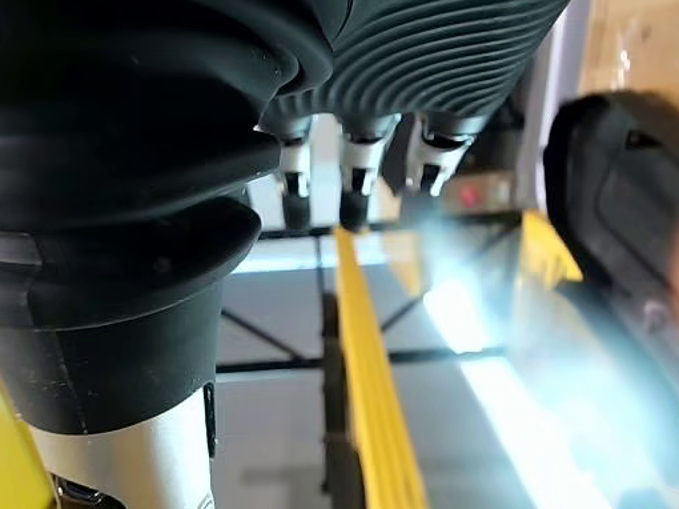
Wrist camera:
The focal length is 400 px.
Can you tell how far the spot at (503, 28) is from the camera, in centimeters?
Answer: Looking through the camera, the spot at (503, 28) is about 8 centimeters away.
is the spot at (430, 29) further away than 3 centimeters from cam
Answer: Yes
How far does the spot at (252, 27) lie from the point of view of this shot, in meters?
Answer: The camera is separated from the spot at (252, 27) by 0.06 meters.
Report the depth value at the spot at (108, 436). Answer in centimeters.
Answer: Relative to the camera, the spot at (108, 436) sits at a depth of 7 centimeters.
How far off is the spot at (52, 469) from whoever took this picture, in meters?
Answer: The z-distance from the camera to the spot at (52, 469) is 0.08 meters.
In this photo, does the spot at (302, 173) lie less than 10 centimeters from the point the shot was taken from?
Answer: No
